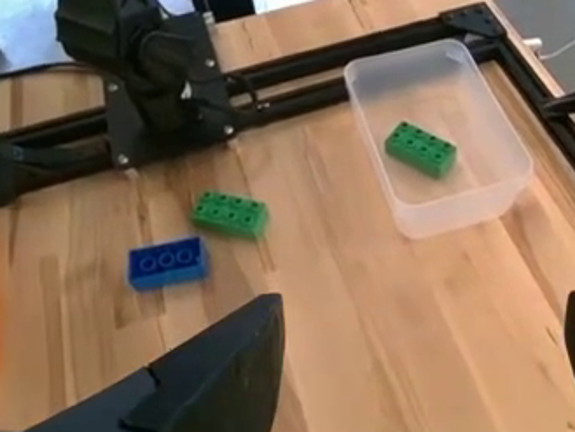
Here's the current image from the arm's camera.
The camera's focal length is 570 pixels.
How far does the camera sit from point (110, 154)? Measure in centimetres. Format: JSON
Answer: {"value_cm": 60}
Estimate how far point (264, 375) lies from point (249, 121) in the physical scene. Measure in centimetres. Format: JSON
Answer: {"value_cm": 54}
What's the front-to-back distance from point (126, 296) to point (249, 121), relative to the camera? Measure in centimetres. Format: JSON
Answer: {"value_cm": 9}
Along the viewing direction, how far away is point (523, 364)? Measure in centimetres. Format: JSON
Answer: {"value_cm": 44}
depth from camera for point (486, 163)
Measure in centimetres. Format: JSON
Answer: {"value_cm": 55}
